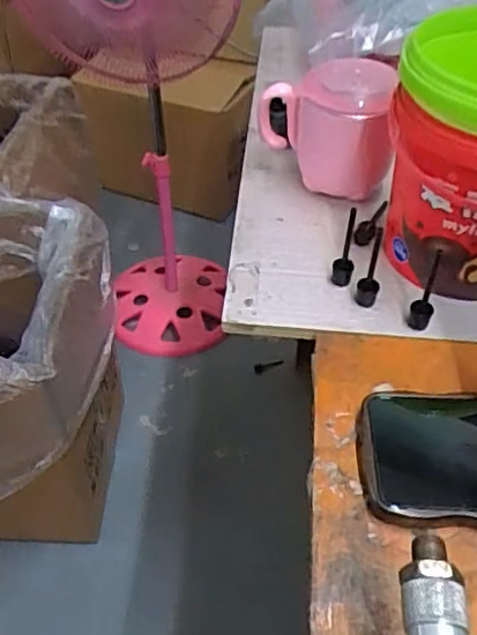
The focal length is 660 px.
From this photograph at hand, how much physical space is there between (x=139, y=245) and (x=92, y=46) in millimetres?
589

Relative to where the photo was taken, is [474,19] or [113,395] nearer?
[474,19]

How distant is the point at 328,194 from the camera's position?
548 millimetres

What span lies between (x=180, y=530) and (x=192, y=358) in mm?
369

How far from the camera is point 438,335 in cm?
44.4

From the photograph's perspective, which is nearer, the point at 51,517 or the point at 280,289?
the point at 280,289

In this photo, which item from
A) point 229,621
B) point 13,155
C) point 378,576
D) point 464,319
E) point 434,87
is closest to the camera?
point 378,576

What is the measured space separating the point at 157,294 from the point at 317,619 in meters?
1.178

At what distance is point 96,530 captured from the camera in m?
1.079

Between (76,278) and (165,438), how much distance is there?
493 millimetres

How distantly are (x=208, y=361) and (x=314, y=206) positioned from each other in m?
0.844

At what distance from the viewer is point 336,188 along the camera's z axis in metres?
0.545

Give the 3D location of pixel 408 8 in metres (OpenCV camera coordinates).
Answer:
(0.136, -0.249, 0.540)

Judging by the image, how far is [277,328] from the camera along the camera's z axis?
1.484ft

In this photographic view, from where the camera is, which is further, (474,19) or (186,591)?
(186,591)

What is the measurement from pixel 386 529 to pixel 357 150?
28.9 cm

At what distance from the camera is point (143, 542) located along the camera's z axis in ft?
3.683

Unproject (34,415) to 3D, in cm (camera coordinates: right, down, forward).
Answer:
(-24.3, 11.6, 77.2)

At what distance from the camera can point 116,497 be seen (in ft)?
3.887

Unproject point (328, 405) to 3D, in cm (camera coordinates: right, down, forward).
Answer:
(5.4, 5.4, 40.3)

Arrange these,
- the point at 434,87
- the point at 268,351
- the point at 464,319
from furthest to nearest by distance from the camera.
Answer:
the point at 268,351 → the point at 464,319 → the point at 434,87

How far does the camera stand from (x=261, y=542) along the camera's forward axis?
1097 mm

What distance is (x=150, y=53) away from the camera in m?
1.048
